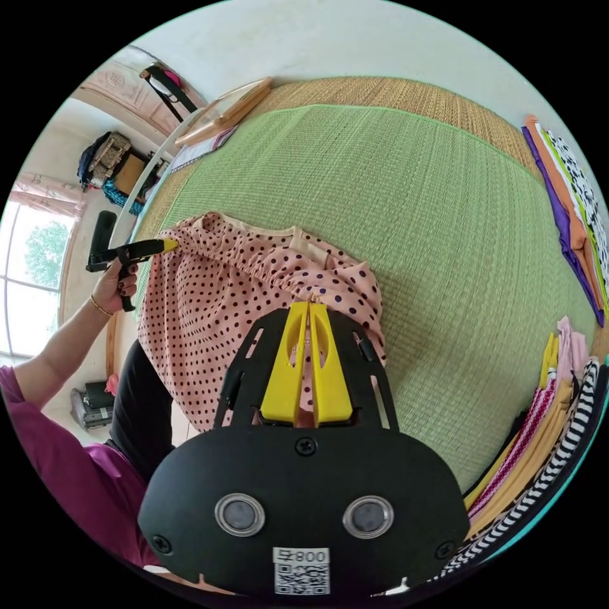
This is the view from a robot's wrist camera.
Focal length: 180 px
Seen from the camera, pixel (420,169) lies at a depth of 19.0 centimetres.
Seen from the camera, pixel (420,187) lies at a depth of 19.1 centimetres.
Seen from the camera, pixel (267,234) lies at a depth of 26.2 centimetres.
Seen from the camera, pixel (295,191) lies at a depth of 25.9 centimetres.
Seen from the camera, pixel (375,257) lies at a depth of 20.8 centimetres.
